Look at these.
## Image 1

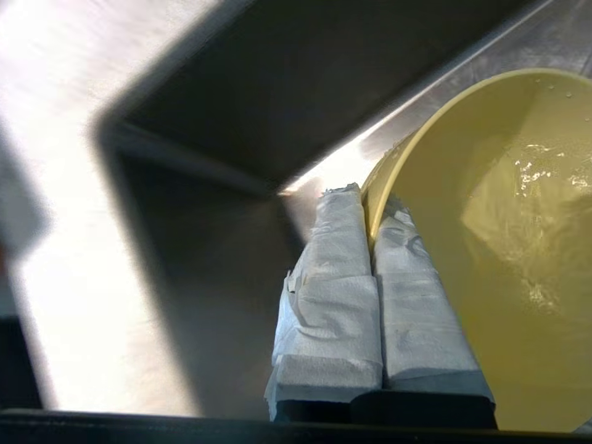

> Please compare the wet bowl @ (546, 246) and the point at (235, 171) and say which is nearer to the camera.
The wet bowl @ (546, 246)
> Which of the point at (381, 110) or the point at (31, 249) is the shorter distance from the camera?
The point at (31, 249)
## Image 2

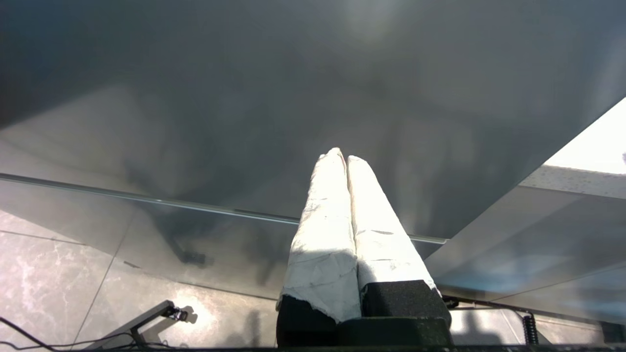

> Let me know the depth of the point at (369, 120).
17.4 cm
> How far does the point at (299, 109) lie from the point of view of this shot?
17.8 cm
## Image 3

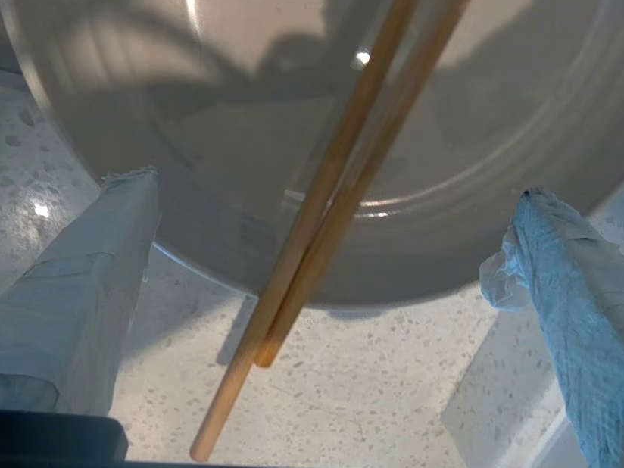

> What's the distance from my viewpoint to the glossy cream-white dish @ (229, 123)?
15.1 cm
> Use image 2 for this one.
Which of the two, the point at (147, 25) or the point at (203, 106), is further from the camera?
The point at (203, 106)
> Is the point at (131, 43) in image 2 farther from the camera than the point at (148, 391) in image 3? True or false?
False
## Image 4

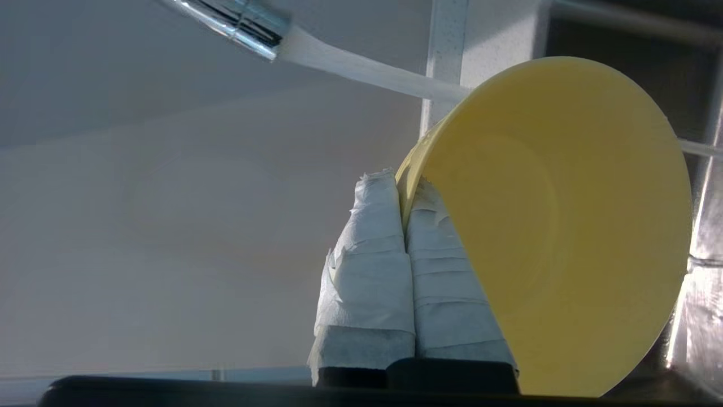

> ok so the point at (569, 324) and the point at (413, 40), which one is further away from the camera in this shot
The point at (413, 40)
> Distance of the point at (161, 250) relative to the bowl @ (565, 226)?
47.1 cm
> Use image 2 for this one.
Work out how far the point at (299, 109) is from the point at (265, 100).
1.9 cm
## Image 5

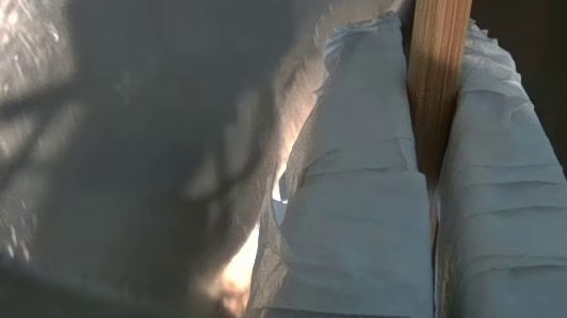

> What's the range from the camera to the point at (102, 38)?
39.8 cm
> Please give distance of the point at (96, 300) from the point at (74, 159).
8.2 cm
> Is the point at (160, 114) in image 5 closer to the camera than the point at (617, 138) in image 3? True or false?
False
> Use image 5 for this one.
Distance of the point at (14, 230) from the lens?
39.4 cm
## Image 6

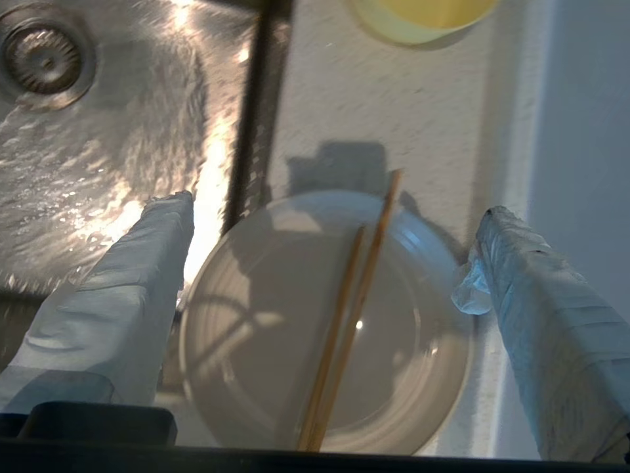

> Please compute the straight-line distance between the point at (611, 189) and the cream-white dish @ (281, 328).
26.1 cm
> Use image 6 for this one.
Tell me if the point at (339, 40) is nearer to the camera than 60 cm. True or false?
True
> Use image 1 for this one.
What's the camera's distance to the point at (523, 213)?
17.3 cm
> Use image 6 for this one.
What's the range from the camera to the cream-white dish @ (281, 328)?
30.2 cm
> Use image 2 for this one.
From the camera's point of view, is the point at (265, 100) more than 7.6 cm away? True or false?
True
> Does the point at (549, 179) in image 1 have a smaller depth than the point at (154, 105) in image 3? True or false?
False
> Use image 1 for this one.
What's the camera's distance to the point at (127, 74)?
25.8 cm
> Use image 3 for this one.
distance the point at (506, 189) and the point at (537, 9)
5.7 cm
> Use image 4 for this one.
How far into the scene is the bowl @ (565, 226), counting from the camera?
19.0 cm
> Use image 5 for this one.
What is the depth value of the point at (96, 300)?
41.2 cm
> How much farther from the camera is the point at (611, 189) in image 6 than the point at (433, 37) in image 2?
18.9 cm
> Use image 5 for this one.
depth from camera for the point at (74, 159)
40.0 cm
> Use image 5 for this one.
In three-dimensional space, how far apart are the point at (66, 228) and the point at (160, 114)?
8.1 cm
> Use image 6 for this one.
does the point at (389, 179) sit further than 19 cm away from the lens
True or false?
True
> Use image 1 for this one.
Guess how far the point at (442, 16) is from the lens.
31.7 cm
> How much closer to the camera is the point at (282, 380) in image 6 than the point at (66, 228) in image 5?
10.7 cm
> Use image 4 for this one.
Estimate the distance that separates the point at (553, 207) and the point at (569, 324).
6.0 cm
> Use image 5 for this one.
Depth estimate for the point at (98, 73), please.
40.0 cm
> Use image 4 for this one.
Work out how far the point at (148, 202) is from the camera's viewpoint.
46.2 cm
